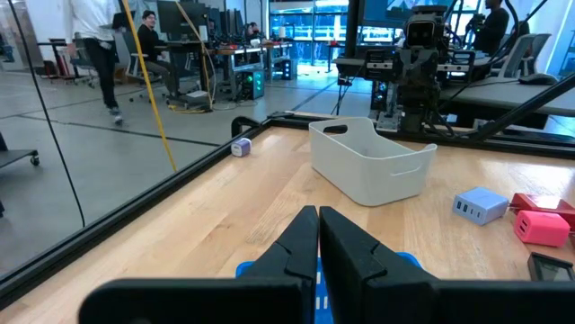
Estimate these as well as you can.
Q1. does the gripper need to shift left to line up with the pink block
Format: JSON
A1. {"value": false}

Q2. How far forward must the end effector still travel before its fingertips come level with the pink block in cm? Format: JSON
A2. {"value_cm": 20.3}

Q3. up or down, tool frame, gripper line to the pink block, how far
(Unit: cm) Format: JSON Positive means up.
A3. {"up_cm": -13.4}

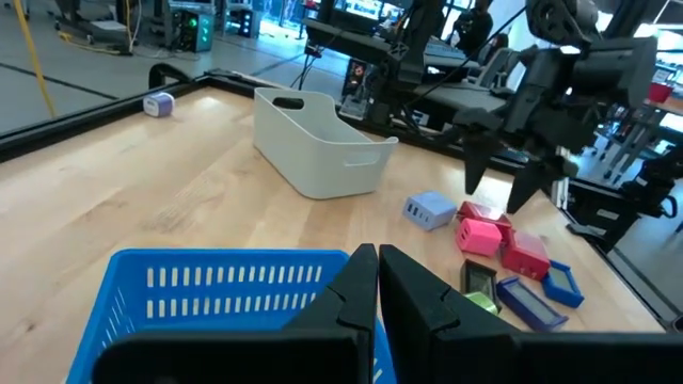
Q4. does the gripper need to shift left to line up with the pink block near x=477, y=234
Format: JSON
A4. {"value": false}

Q5. How far forward must the end effector still travel before its fingertips come level with the blue tray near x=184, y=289 in cm? Format: JSON
A5. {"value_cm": 10.0}

Q6. up or down, tool frame, gripper line to the red block near x=525, y=256, how far
(Unit: cm) Format: JSON Use signs: + is up.
A6. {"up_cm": -14.8}

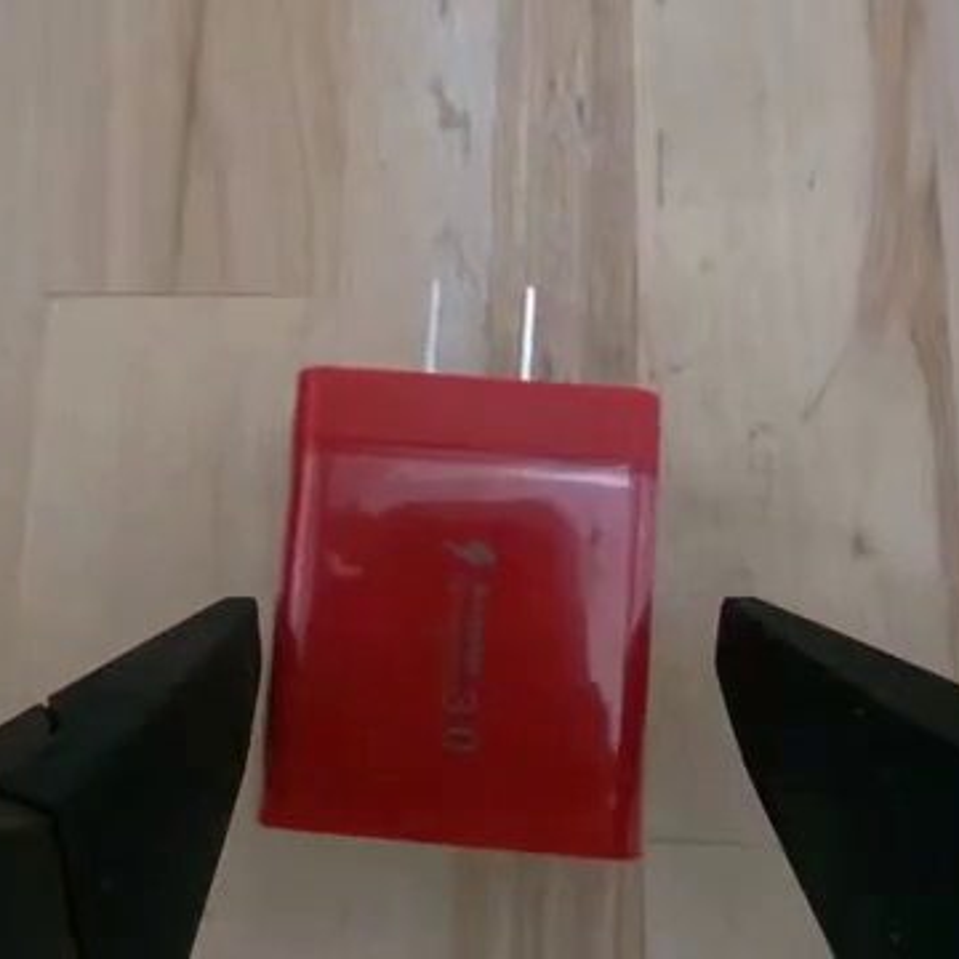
Q7. up or down, tool frame, gripper line to the red charger, how far
(Unit: cm) Format: JSON Use signs: + is up.
A7. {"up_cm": 1.2}

